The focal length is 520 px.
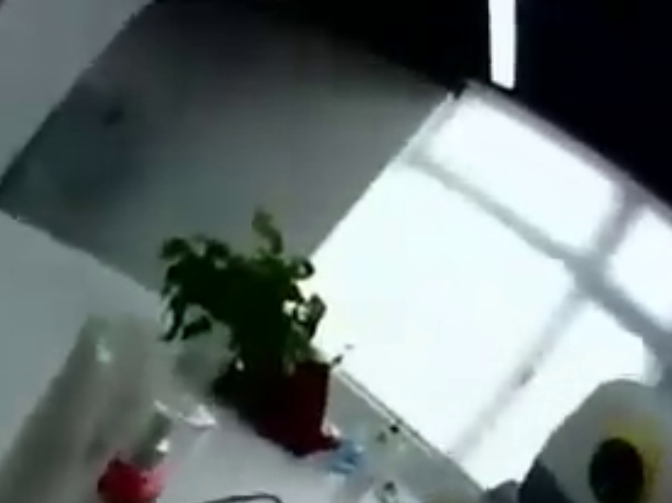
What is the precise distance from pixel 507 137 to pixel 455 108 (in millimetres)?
331

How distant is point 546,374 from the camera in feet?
7.492

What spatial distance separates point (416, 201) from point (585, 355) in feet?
3.751

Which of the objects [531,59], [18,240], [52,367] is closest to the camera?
[52,367]

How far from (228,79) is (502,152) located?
1695 mm

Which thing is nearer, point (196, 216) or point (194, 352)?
point (194, 352)

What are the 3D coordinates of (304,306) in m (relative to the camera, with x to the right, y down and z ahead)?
(-0.068, 0.118, 1.105)

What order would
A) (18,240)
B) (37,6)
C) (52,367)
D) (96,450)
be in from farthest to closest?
(37,6)
(18,240)
(52,367)
(96,450)

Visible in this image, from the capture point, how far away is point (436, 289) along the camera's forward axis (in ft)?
8.238

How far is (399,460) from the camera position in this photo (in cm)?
152.3

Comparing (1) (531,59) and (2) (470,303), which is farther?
(1) (531,59)

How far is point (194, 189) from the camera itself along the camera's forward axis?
2.901 metres

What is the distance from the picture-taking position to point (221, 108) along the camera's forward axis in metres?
3.066

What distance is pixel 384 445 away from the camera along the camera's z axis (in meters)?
1.472

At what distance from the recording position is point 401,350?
2.433 meters

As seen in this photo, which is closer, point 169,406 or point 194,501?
point 169,406

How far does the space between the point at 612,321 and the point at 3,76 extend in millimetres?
3363

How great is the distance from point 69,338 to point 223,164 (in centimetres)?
235.8

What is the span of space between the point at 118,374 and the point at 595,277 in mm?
2652

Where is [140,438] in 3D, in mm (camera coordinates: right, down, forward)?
(-78, 73, 185)

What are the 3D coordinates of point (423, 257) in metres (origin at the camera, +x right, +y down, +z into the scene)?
(0.439, 0.020, 2.576)

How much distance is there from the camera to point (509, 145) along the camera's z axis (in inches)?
107.27

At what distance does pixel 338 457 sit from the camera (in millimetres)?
1193
